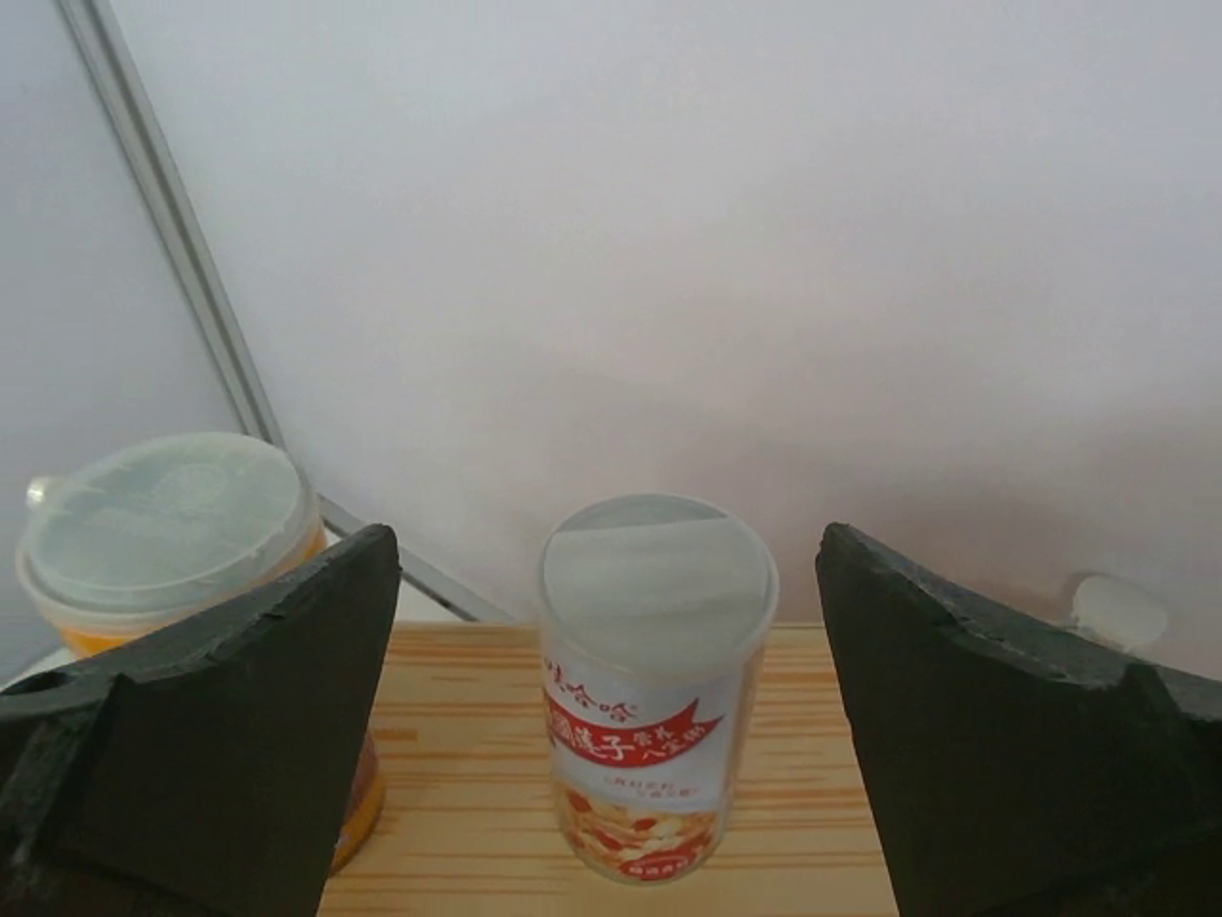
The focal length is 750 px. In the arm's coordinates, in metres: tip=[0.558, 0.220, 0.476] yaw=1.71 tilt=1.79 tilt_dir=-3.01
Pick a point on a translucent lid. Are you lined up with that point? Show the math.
Translucent lid: at (180, 520)
Where the gripper would land if it went straight down: (616, 707)
Offset right in the image ≈ -0.105 m
Offset up in the image ≈ 0.025 m
Image right, in the arm's axes = (cos(yaw), sin(yaw)) = (cos(1.71), sin(1.71)) = (-0.139, 0.990)
Image up, in the arm's axes = (-sin(yaw), cos(yaw)) = (-0.990, -0.139)
Move = offset right * image right + offset up * image up = -0.105 * (-0.139, 0.990) + 0.025 * (-0.990, -0.139) = (-0.010, -0.107) m
Target = tip + move = (0.558, 0.220) + (-0.010, -0.107) = (0.548, 0.113) m
Distance to move = sqrt((-0.010)^2 + (-0.107)^2) = 0.107 m
Lined up (within 0.02 m)? 0.107 >= 0.02, so no
